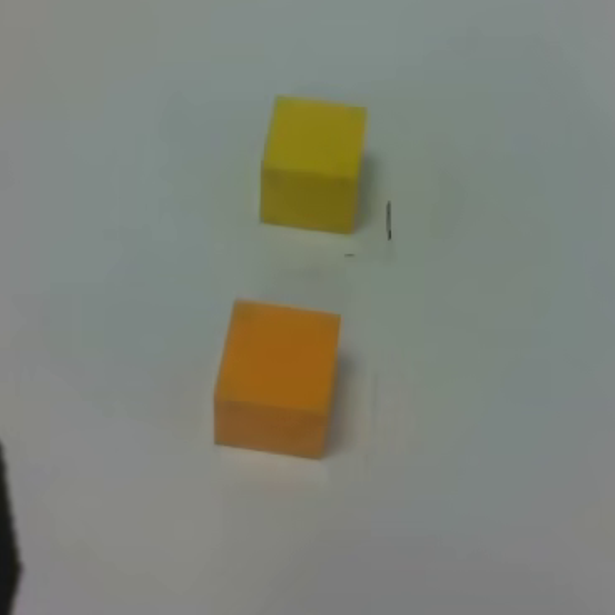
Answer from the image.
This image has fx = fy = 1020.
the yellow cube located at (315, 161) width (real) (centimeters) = 4
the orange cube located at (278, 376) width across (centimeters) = 4
